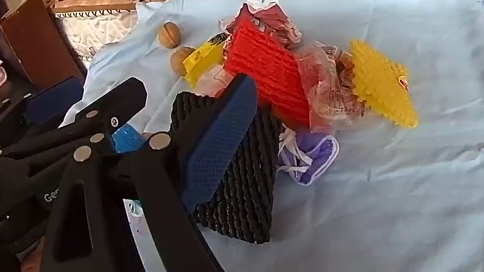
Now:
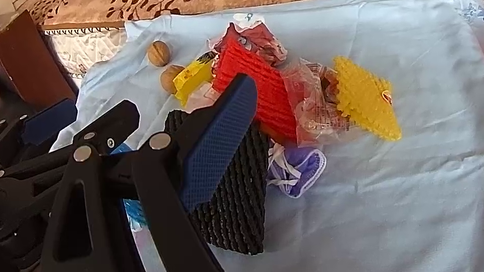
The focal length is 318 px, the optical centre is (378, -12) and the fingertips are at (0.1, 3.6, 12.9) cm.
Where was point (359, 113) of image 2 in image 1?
[375, 99]
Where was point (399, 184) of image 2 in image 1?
[414, 173]
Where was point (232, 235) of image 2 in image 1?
[238, 223]
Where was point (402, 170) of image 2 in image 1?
[417, 159]
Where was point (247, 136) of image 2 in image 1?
[257, 121]
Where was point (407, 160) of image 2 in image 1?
[423, 149]
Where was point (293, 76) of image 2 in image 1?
[308, 59]
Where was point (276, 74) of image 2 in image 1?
[290, 56]
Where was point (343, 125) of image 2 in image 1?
[358, 110]
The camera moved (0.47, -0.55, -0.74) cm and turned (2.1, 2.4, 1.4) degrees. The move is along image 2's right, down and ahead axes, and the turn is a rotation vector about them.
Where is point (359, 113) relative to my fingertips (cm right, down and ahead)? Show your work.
Match in image 1: (375, 99)
Lens distortion: small
Corrected for the turn = (375, 99) rotated by (-2.1, -2.4, -1.4) degrees = (364, 113)
Shift in x = 364 − 359 = 5 px, too small to triangulate
Depth ≈ 21.7 cm
Right of the camera ≈ -1.4 cm
Down from the camera ≈ 9.1 cm
From the fingertips = (right, down, depth) − fingertips = (-1.4, 9.1, 21.7) − (0.1, 3.6, 12.9) = (-1.5, 5.5, 8.8) cm
Is that point where the fingertips would close? no
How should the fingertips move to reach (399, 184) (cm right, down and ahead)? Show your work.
Match in image 1: (414, 173)
Lens distortion: too large to triangulate
Depth ≈ 19.2 cm
Right of the camera ≈ 1.5 cm
Down from the camera ≈ 13.8 cm
From the fingertips = (right, down, depth) − fingertips = (1.5, 13.8, 19.2) − (0.1, 3.6, 12.9) = (1.4, 10.2, 6.3) cm
Is that point where the fingertips would close? no
